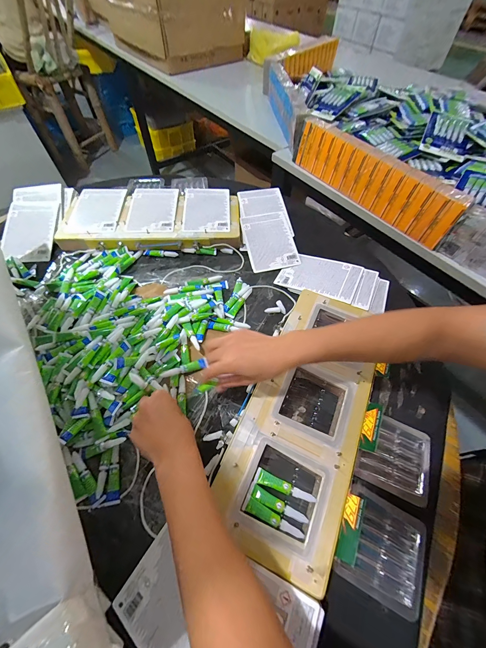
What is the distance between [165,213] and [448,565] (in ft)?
2.656

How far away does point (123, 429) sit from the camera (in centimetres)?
39.8

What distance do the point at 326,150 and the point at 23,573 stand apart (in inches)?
38.52

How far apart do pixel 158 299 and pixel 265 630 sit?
0.472 meters

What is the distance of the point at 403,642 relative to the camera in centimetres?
29.2

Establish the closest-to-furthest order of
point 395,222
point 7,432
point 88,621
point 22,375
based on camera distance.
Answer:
point 88,621
point 7,432
point 22,375
point 395,222

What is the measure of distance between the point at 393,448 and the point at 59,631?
0.425m

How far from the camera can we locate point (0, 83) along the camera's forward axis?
1.456 m

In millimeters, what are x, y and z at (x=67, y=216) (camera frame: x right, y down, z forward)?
(-422, -259, 626)

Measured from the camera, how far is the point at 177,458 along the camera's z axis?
291mm

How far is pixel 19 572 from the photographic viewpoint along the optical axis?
20.5 centimetres

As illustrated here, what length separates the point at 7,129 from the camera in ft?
5.290

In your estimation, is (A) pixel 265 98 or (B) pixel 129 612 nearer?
(B) pixel 129 612

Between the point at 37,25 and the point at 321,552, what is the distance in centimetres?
280.4

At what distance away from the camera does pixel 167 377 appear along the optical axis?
17.48 inches

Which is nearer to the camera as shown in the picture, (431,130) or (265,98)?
(431,130)

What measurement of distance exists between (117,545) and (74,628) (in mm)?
158

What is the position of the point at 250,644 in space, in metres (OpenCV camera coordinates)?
(0.006, 0.239, 0.194)

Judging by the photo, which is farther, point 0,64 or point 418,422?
point 0,64

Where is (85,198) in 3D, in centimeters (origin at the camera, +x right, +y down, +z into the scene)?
(-40.0, -31.8, 65.8)

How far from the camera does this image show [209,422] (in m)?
0.425

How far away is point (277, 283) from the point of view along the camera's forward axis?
58.3 cm

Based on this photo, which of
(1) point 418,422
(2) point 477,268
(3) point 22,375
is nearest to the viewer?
(3) point 22,375
